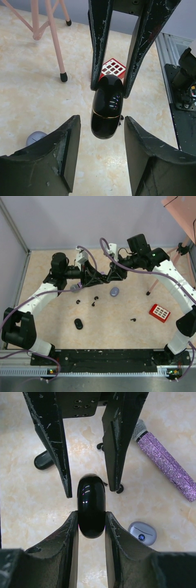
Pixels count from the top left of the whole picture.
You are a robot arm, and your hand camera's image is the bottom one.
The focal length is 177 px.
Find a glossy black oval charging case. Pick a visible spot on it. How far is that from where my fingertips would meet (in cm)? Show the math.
Where the fingertips would meet: at (93, 515), depth ≈ 14.9 cm
Glossy black oval charging case: at (91, 502), depth ≈ 13.4 cm
Forward = object depth − fingertip depth = 13.4 − 14.9 = -1.5 cm
Right of the fingertips ≈ -0.1 cm
Down from the fingertips ≈ -1.2 cm
Straight-line distance = √(forward² + right² + down²) = √((-1.5)² + (-0.1)² + (-1.2)²) = 1.9 cm
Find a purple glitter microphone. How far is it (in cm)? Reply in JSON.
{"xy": [166, 464], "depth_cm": 39.1}
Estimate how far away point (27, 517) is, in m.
0.432
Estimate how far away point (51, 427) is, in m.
0.120
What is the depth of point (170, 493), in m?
0.418
